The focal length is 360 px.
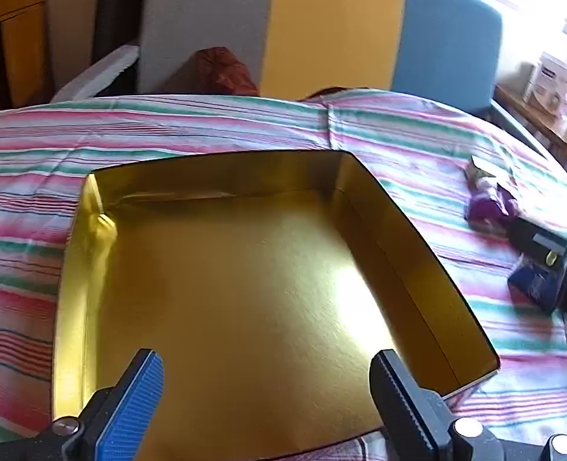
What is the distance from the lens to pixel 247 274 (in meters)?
0.303

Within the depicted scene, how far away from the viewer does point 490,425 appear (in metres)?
0.214

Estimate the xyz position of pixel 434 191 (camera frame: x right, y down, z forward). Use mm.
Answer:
(208, -55, 467)

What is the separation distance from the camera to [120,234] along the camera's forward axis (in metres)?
0.316

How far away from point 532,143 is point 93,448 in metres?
1.120

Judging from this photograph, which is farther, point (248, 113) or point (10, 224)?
point (248, 113)

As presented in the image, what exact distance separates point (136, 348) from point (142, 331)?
0.049 ft

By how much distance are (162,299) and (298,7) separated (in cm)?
92.9

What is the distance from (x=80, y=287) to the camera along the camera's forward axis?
0.795 feet

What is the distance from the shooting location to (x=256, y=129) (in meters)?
0.507

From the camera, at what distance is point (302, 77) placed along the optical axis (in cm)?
98.9

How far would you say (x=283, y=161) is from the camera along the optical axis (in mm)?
374

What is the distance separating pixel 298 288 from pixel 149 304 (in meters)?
0.123

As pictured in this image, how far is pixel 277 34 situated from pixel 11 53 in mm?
872

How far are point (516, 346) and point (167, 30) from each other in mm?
1087

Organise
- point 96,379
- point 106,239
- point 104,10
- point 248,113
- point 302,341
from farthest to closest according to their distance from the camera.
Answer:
1. point 104,10
2. point 248,113
3. point 106,239
4. point 302,341
5. point 96,379

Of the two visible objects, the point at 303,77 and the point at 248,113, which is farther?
the point at 303,77

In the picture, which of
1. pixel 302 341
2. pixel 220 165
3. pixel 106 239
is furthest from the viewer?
pixel 220 165

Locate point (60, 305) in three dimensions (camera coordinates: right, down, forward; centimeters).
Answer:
(-14.2, 4.6, 19.6)

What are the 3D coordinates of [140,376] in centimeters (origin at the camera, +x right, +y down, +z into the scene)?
(-4.2, 4.2, 9.4)

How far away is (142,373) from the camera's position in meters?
0.096

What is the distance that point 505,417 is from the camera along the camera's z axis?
0.222 metres
